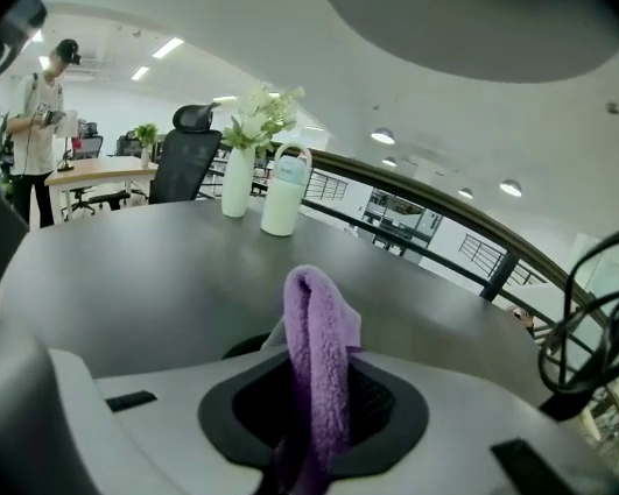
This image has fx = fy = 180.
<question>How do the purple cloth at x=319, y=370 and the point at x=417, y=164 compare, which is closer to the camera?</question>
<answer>purple cloth at x=319, y=370</answer>
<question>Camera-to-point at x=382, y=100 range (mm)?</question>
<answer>2950</answer>
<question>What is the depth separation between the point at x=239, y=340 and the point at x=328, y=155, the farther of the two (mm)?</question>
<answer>517</answer>
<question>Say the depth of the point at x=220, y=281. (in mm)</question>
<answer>231</answer>
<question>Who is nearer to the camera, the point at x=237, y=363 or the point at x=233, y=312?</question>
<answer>point at x=237, y=363</answer>
